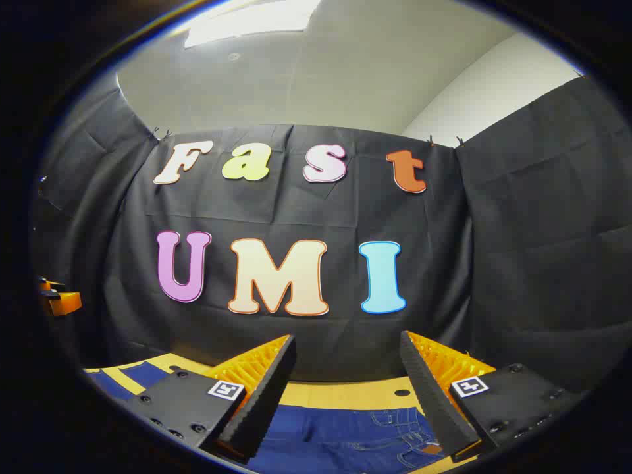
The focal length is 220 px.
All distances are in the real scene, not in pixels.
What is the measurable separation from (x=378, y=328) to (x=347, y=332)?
113mm

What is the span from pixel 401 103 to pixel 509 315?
215.6 cm

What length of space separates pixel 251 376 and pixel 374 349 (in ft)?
2.327

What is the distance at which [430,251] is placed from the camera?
743 mm

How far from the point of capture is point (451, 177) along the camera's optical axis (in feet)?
2.853

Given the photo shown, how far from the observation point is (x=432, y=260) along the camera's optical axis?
731 mm

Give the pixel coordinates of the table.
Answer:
(349, 394)

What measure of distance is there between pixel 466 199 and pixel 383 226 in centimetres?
52.1

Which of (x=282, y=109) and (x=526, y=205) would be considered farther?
(x=282, y=109)

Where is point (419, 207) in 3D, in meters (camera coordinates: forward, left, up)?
(0.806, -0.432, 0.148)

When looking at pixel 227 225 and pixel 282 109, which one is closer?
pixel 227 225

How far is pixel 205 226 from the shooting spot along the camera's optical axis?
2.453 feet

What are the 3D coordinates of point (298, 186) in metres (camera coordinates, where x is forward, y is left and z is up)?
(0.811, 0.073, 0.225)

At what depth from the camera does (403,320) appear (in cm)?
66.9

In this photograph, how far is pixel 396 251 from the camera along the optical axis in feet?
2.409

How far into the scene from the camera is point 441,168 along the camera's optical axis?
0.875 m

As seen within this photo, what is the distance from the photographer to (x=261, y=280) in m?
0.693

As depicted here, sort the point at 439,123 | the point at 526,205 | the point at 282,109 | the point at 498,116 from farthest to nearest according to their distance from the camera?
the point at 282,109
the point at 439,123
the point at 498,116
the point at 526,205
